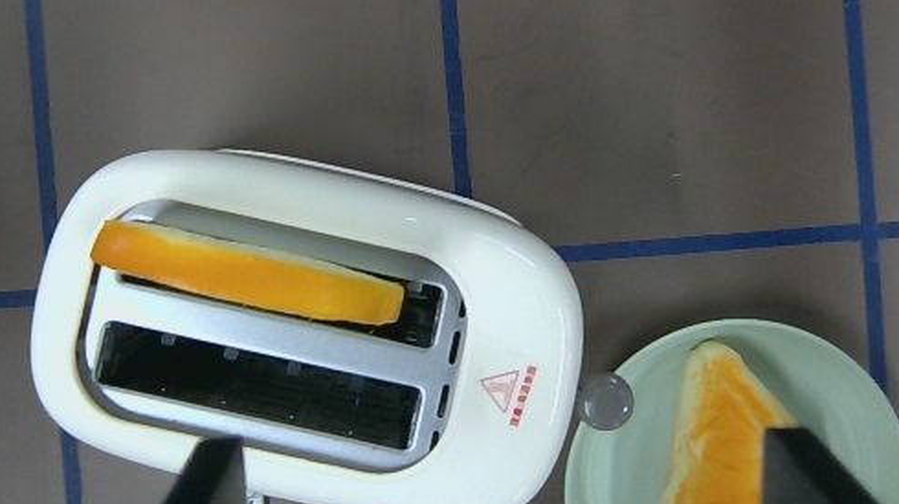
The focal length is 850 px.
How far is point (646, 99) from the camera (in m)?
0.506
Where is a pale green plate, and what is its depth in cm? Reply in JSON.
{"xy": [617, 471], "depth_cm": 50.5}
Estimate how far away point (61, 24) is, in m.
0.503
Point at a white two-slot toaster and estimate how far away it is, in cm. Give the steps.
Pixel: (428, 416)
Endpoints: (40, 279), (574, 386)
Size in the image = sqrt((574 - 40)^2 + (386 - 279)^2) = 545 px
Actual size ≈ 21.9 cm
Depth = focal length * actual size / size in the image = 850 * 21.9 / 545 = 34.2 cm
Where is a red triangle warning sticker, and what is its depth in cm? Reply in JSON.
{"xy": [501, 385], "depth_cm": 34.0}
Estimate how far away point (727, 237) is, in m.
0.507
